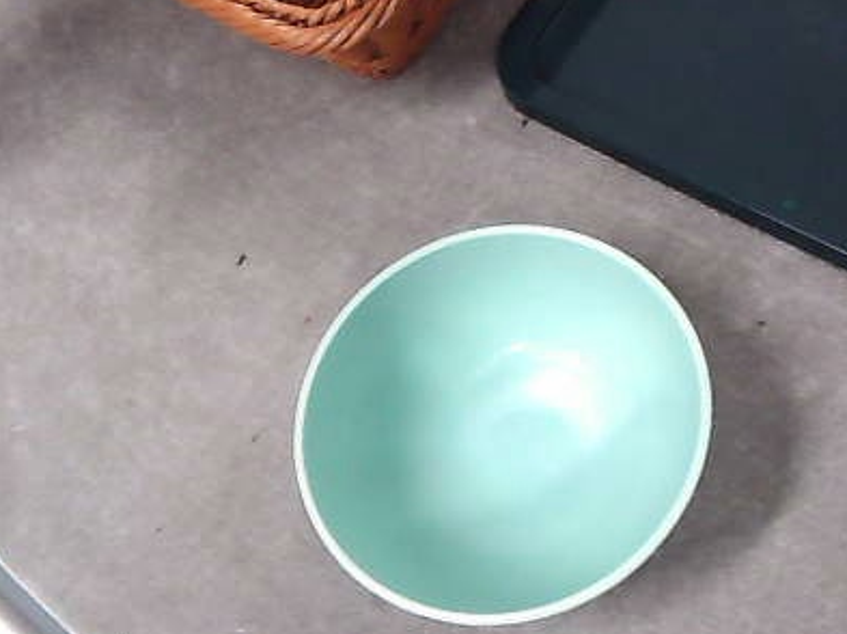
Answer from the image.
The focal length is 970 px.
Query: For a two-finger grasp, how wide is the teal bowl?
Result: Approximately 12.3 centimetres.
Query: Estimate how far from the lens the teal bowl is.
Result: Approximately 33.2 centimetres.
